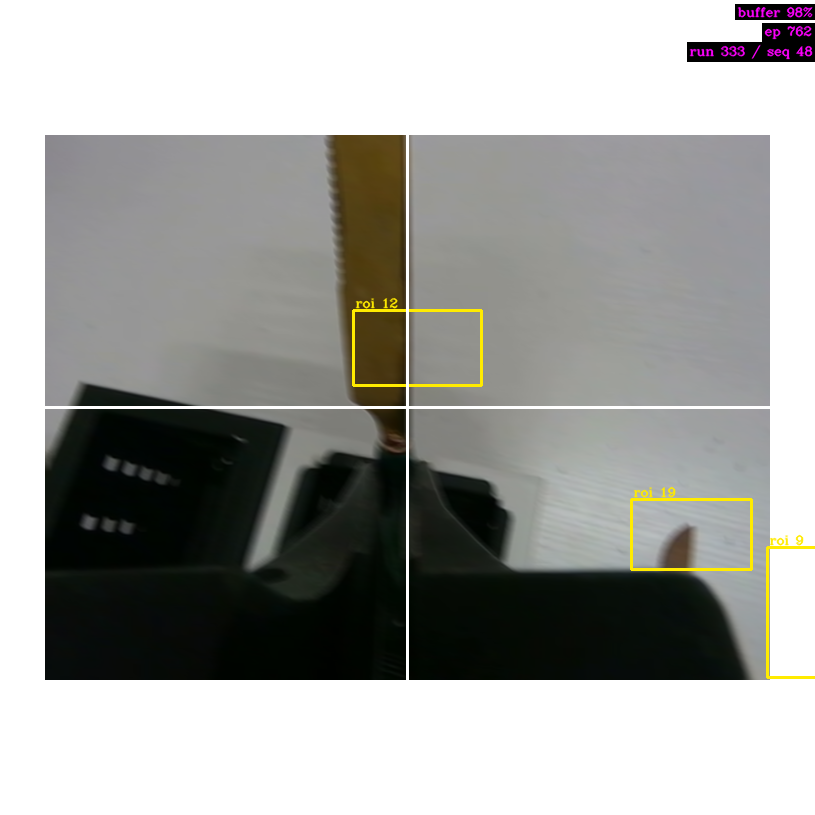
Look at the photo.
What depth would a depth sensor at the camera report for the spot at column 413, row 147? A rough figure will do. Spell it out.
forty-two centimetres

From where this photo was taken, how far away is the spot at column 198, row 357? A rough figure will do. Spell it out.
thirty-nine centimetres

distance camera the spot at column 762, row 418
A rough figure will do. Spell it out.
thirty-one centimetres

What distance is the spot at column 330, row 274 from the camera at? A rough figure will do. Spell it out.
thirty-nine centimetres

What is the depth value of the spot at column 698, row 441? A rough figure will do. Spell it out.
thirty-one centimetres

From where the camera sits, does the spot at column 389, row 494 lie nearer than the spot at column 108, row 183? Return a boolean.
true

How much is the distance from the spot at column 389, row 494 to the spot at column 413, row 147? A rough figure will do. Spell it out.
thirty-eight centimetres

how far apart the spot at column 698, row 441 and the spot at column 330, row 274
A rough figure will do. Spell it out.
twenty-eight centimetres

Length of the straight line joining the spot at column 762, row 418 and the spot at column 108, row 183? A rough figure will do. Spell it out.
fifty-five centimetres

